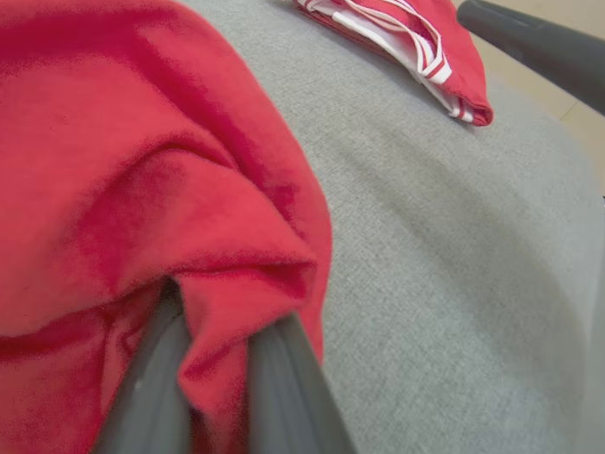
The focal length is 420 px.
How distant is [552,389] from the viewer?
177mm

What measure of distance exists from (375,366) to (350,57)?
0.767ft

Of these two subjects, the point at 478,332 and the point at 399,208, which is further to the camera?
the point at 399,208

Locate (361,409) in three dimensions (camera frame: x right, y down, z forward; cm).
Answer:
(1.7, 5.3, 13.3)

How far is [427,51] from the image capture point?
0.30 metres

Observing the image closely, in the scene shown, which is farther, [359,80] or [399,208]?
[359,80]

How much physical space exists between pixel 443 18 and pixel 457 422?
1.055 ft

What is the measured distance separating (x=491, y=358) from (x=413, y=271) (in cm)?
4.0

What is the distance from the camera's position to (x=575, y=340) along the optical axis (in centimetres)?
20.5

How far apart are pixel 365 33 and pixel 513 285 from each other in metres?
0.20

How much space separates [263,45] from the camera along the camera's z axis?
26.4cm

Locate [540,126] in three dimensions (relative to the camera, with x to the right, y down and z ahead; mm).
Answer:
(197, -85, 387)

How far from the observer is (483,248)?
0.22 metres

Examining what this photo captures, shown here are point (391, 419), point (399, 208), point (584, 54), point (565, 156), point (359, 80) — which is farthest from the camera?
point (565, 156)

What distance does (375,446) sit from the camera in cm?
12.9

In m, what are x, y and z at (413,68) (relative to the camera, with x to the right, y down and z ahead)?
(0.076, -0.110, 0.305)

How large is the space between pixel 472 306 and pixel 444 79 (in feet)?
0.57

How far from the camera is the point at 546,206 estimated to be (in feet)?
0.93

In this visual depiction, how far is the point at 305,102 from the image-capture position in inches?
9.26

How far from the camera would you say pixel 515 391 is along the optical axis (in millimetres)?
167

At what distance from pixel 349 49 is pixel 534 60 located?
166mm

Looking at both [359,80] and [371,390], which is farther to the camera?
[359,80]

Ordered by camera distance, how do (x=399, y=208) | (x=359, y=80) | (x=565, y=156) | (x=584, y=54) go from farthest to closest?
(x=565, y=156) > (x=359, y=80) > (x=399, y=208) > (x=584, y=54)
